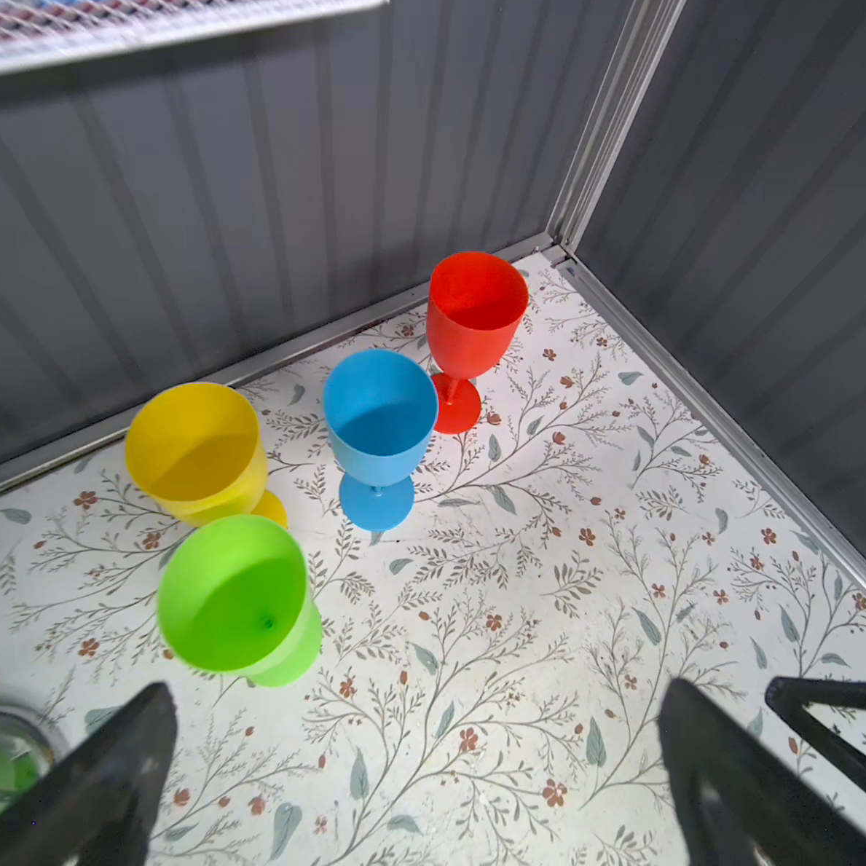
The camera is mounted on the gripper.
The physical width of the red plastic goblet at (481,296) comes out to 6.6 centimetres.
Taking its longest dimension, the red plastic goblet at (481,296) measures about 18.2 centimetres.
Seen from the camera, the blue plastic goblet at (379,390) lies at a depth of 40.1 centimetres.
